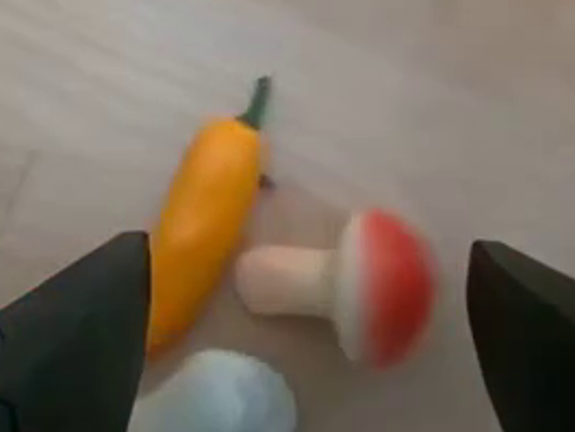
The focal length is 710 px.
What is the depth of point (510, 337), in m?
0.092
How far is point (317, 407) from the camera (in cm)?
13.8
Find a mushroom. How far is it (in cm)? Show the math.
Position in the image: (361, 283)
Endpoints: (320, 315), (373, 208)
Size in pixels = √((373 − 320)² + (315 − 208)²) = 119 px
Actual size ≈ 2.2 cm
Distance from the camera = focal length × actual size ÷ size in pixels = 710 × 2.2 ÷ 119 = 13.1 cm
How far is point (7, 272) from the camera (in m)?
0.142
